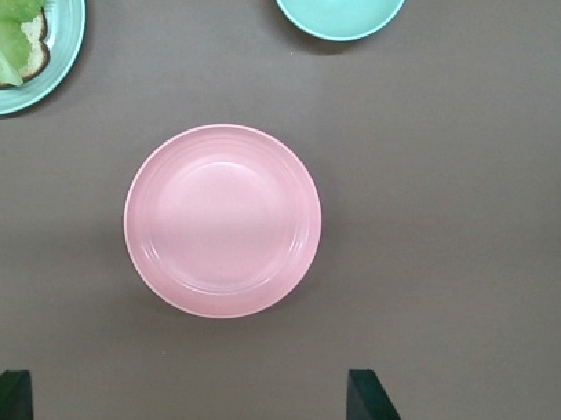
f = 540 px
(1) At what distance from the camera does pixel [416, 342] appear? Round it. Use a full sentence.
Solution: The distance between the lens and pixel [416, 342] is 61cm.
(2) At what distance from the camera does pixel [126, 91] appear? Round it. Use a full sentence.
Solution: The distance between the lens and pixel [126, 91] is 52cm.
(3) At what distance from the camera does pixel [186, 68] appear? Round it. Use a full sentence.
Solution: The distance between the lens and pixel [186, 68] is 53cm.
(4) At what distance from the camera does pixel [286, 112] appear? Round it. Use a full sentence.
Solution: The distance between the lens and pixel [286, 112] is 55cm.
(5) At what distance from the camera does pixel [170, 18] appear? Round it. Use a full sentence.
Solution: The distance between the lens and pixel [170, 18] is 52cm.
